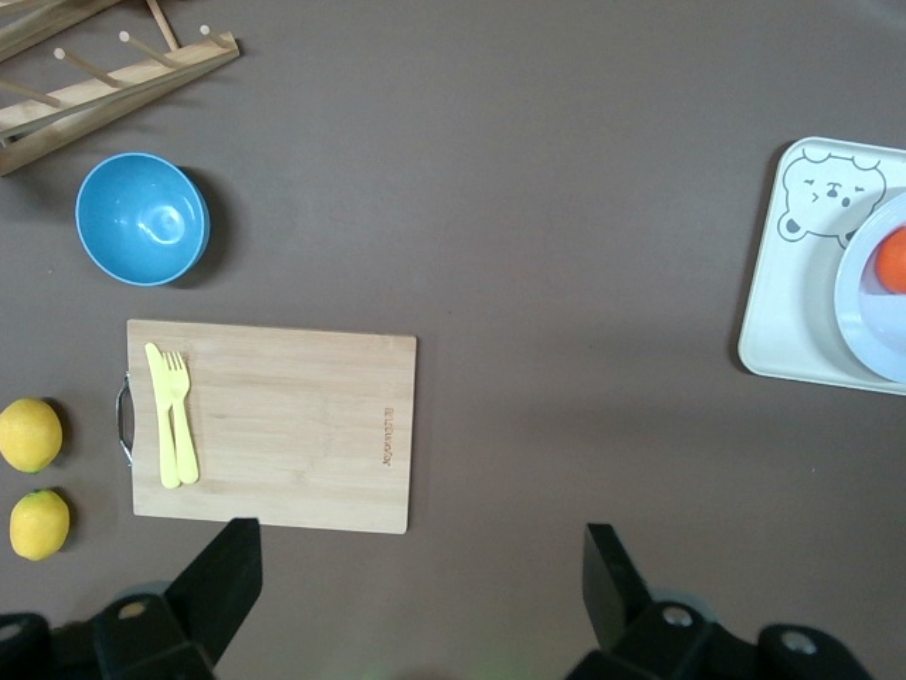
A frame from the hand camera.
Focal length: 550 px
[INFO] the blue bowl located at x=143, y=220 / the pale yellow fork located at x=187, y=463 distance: 281mm
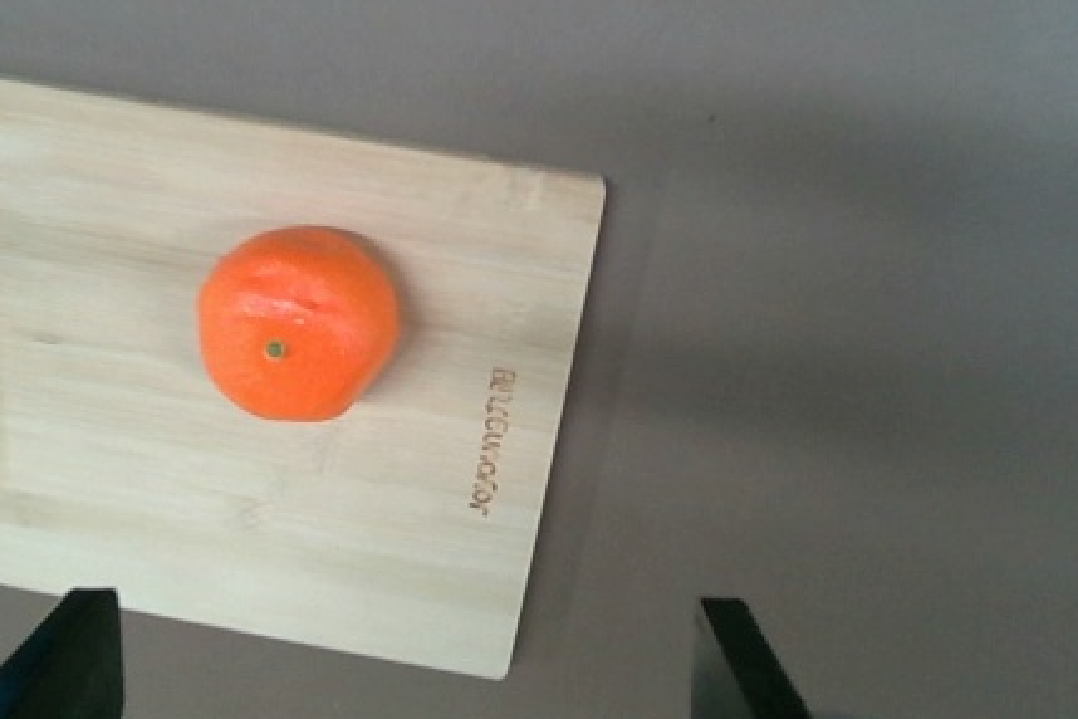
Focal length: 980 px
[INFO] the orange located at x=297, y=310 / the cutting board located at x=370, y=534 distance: 137mm
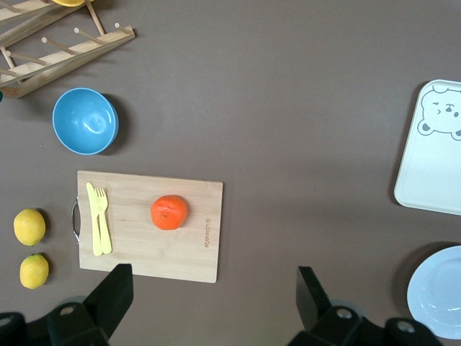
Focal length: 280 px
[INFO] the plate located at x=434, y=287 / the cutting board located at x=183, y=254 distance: 574mm
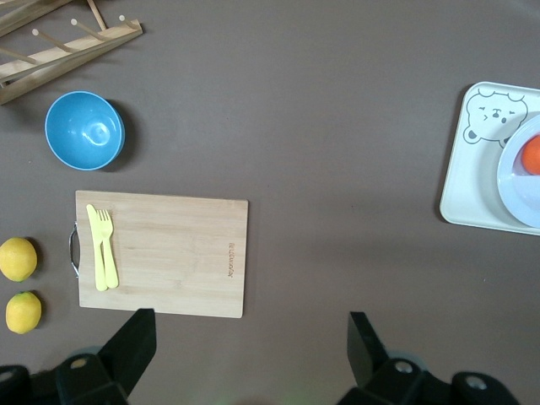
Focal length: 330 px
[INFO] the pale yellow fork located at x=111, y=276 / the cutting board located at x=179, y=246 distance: 147mm
